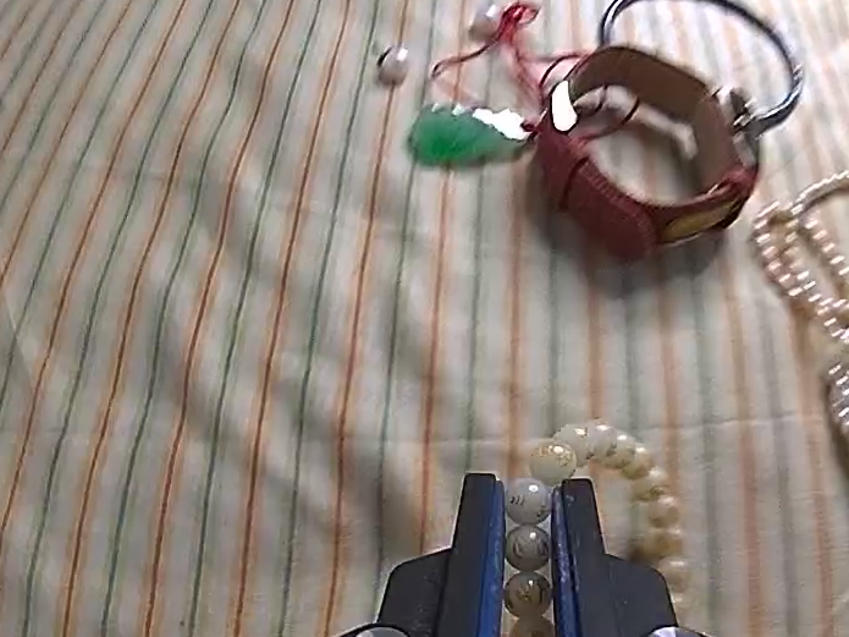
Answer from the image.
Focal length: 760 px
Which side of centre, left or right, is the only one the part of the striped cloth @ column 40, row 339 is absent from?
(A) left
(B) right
(B)
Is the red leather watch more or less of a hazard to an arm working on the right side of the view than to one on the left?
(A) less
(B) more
(B)
